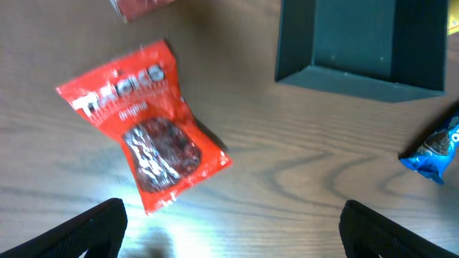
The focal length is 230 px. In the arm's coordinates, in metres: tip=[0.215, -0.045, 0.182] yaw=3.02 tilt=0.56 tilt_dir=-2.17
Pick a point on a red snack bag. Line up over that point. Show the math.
Red snack bag: pixel (125, 96)
Going straight down, the gripper lands at: (187, 165)
Offset right in the picture ≈ -0.064 m
Offset up in the picture ≈ 0.071 m
Picture right, in the arm's axes = (cos(yaw), sin(yaw)) = (cos(3.02), sin(3.02)) = (-0.993, 0.121)
Picture up, in the arm's axes = (-sin(yaw), cos(yaw)) = (-0.121, -0.993)
Move = offset right * picture right + offset up * picture up = -0.064 * (-0.993, 0.121) + 0.071 * (-0.121, -0.993) = (0.055, -0.078) m
Target = tip + move = (0.215, -0.045) + (0.055, -0.078) = (0.270, -0.123) m
Distance to move = sqrt(0.055^2 + (-0.078)^2) = 0.095 m
Lined up to begin with (within 0.02 m)? 0.095 >= 0.02, so no
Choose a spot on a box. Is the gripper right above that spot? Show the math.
Box: pixel (362, 46)
Going straight down, the gripper lands at: (187, 165)
Offset right in the picture ≈ 0.262 m
Offset up in the picture ≈ 0.171 m
Picture right, in the arm's axes = (cos(yaw), sin(yaw)) = (cos(3.02), sin(3.02)) = (-0.993, 0.121)
Picture up, in the arm's axes = (-sin(yaw), cos(yaw)) = (-0.121, -0.993)
Move = offset right * picture right + offset up * picture up = 0.262 * (-0.993, 0.121) + 0.171 * (-0.121, -0.993) = (-0.281, -0.138) m
Target = tip + move = (0.215, -0.045) + (-0.281, -0.138) = (-0.066, -0.183) m
Distance to move = sqrt((-0.281)^2 + (-0.138)^2) = 0.313 m
Lined up (within 0.02 m)? 0.313 >= 0.02, so no
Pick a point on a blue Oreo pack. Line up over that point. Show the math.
Blue Oreo pack: pixel (429, 160)
Going straight down, the gripper lands at: (187, 165)
Offset right in the picture ≈ 0.350 m
Offset up in the picture ≈ -0.001 m
Picture right, in the arm's axes = (cos(yaw), sin(yaw)) = (cos(3.02), sin(3.02)) = (-0.993, 0.121)
Picture up, in the arm's axes = (-sin(yaw), cos(yaw)) = (-0.121, -0.993)
Move = offset right * picture right + offset up * picture up = 0.350 * (-0.993, 0.121) + (-0.001) * (-0.121, -0.993) = (-0.347, 0.043) m
Target = tip + move = (0.215, -0.045) + (-0.347, 0.043) = (-0.132, -0.002) m
Distance to move = sqrt((-0.347)^2 + 0.043^2) = 0.350 m
Lined up to begin with (within 0.02 m)? 0.350 >= 0.02, so no
